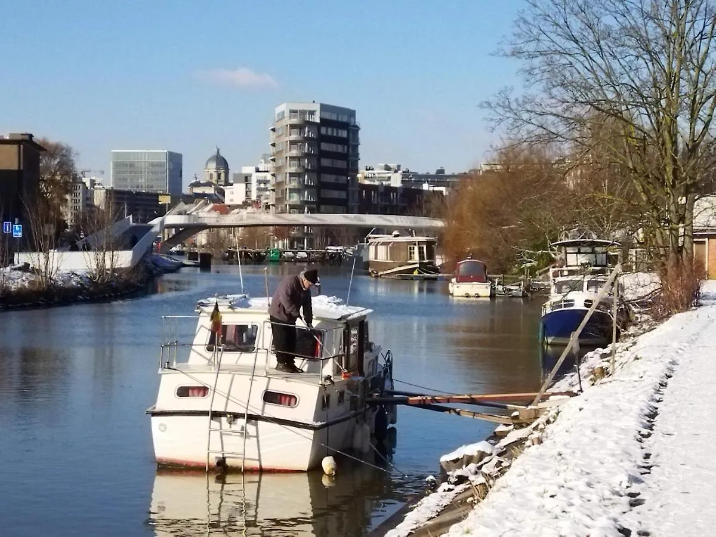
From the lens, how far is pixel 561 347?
1410 inches

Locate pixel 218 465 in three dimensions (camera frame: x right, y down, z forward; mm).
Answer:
(-2067, 2925, 15836)

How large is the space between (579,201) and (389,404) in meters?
15.6

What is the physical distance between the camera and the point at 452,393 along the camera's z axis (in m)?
24.8

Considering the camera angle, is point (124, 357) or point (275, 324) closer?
point (275, 324)

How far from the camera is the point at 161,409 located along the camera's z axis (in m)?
16.0

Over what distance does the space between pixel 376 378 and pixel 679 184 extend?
588 inches

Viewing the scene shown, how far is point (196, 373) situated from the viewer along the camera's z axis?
1603 centimetres

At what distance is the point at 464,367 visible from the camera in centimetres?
3041

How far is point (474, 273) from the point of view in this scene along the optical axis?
68000mm

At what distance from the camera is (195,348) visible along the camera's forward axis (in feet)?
57.8

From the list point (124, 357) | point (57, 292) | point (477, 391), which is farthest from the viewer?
point (57, 292)

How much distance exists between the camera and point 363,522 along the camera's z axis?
14.1 m

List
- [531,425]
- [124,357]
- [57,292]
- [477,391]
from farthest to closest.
1. [57,292]
2. [124,357]
3. [477,391]
4. [531,425]

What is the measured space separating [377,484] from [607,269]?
22717 millimetres

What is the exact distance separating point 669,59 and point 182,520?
898 inches

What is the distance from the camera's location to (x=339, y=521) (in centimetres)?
1412

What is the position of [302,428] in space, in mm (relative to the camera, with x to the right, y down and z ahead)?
(-818, 2340, 15648)

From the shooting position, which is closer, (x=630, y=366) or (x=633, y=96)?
(x=630, y=366)

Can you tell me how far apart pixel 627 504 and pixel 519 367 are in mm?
21898

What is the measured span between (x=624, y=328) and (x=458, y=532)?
2611cm

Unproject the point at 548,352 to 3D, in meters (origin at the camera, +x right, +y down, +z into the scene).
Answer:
(6.16, 2.74, 34.59)

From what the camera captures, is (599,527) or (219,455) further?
(219,455)
